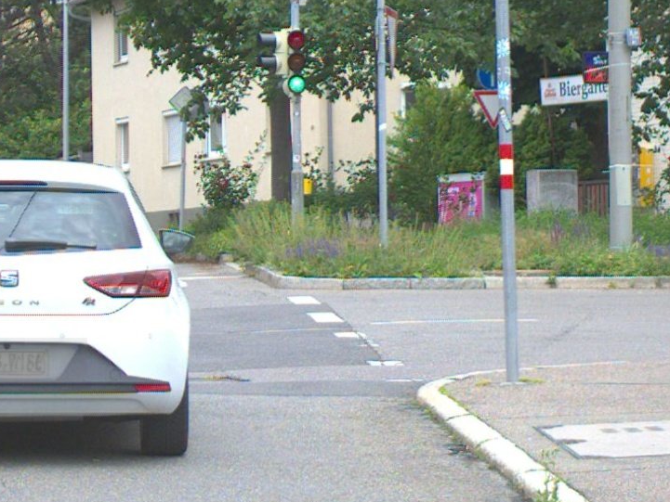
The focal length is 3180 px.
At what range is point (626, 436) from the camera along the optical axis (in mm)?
15990

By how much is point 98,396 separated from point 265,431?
2999 mm

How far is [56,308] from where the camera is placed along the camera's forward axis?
14.4 m

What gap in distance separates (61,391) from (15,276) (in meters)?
0.56

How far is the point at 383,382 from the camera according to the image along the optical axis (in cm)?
2062

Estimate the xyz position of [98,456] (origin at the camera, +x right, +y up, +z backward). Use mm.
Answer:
(-1172, -1010, -15771)

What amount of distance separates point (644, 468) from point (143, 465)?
7.87 ft

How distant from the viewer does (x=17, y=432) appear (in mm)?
14574

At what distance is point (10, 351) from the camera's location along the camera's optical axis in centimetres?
1408

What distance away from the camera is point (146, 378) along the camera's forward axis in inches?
566

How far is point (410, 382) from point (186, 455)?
19.3 ft

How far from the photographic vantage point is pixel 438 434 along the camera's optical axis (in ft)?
55.7

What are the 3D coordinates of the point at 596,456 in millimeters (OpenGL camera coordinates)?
(1230, -968, -15177)

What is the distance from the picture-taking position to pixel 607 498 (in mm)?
13499

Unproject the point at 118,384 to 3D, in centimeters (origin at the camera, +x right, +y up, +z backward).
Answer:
(-98, -60, -1439)

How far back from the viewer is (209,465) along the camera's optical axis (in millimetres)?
14973
